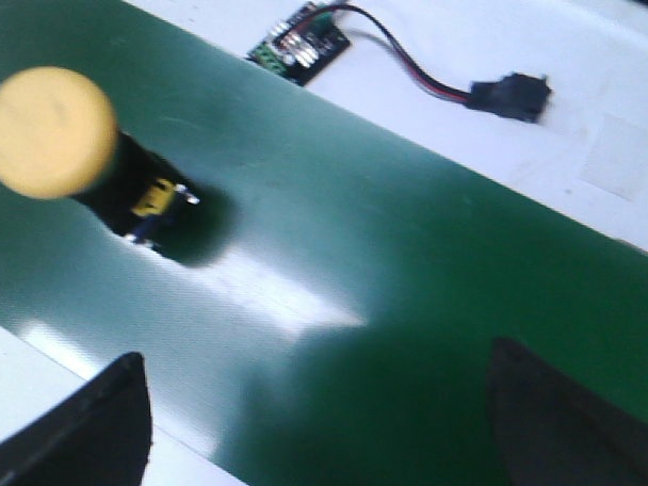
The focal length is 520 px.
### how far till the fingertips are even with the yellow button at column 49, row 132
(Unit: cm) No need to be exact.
It's 3cm.

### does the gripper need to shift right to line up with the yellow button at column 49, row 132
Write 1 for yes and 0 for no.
0

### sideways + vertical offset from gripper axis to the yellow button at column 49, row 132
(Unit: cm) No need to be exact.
Go 7cm to the left and 5cm up.

